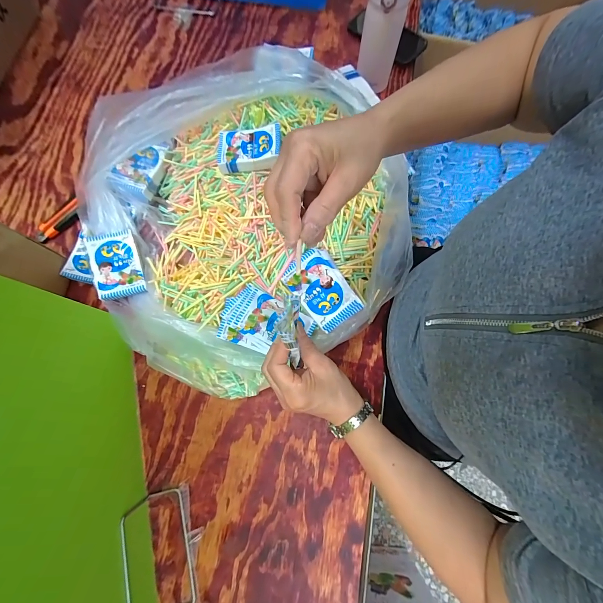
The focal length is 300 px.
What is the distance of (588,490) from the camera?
0.162 metres

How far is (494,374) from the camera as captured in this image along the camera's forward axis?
0.206 m

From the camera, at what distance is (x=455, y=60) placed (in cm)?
26.4

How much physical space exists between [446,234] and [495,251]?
2.022ft

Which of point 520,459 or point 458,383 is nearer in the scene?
point 520,459

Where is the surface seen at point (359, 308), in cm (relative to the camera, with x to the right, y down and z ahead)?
(8.5, 1.0, 43.8)

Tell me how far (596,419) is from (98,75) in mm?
982

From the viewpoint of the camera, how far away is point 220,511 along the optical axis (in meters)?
0.436

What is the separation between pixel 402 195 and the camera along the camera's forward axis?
471mm

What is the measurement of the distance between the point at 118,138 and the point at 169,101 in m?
0.110

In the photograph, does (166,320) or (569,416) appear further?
(166,320)

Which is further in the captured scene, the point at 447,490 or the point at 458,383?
the point at 447,490

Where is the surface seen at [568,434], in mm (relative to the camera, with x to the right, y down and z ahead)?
(156, 78, 174)

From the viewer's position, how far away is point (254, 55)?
49.3 cm

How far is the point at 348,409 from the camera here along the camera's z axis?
32.0cm

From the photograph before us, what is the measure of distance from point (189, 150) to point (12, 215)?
37.3 cm

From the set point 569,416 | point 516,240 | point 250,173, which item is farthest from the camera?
point 250,173

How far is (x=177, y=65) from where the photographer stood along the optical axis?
66.3cm

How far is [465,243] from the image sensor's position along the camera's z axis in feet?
0.825

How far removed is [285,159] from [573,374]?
23.2 cm

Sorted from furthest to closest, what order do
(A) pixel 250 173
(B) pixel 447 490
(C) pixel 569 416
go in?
(A) pixel 250 173 → (B) pixel 447 490 → (C) pixel 569 416

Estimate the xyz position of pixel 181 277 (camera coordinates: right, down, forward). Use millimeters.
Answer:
(-199, -40, 495)
